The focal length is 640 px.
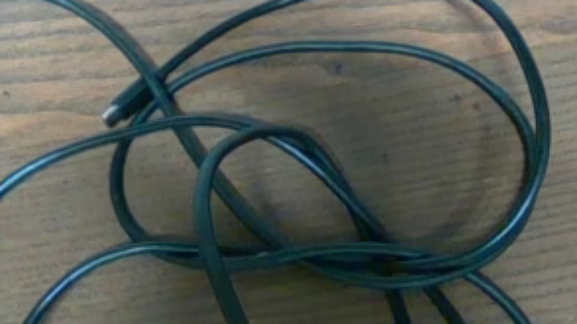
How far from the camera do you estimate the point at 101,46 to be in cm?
27.5

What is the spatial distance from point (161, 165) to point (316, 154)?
0.200 ft

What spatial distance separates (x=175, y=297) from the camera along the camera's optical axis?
0.227m

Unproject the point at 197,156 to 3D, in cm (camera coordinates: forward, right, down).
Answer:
(24.8, -3.6, -0.2)

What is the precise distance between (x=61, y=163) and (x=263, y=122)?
0.083 metres

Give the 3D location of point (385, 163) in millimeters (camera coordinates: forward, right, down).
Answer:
(244, 37, 1)

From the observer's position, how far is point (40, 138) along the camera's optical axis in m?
0.258

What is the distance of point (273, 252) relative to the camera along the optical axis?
22.6 centimetres

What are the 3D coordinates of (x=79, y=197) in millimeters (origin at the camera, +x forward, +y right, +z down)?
(246, -82, 14)

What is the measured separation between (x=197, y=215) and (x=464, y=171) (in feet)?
0.329

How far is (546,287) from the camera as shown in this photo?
22.1 cm

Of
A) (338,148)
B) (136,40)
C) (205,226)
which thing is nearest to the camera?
(205,226)

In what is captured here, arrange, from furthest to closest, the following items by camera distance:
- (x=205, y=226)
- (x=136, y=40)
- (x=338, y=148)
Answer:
(x=136, y=40), (x=338, y=148), (x=205, y=226)

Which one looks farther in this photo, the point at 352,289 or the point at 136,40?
the point at 136,40

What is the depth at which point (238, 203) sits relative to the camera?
0.238 metres

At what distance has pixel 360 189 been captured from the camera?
241mm

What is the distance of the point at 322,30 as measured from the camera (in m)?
0.271

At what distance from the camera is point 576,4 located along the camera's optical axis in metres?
0.269

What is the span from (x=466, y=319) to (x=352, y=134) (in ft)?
0.261

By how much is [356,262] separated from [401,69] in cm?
8.4

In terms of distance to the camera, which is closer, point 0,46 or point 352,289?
point 352,289

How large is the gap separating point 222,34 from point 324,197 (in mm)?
86
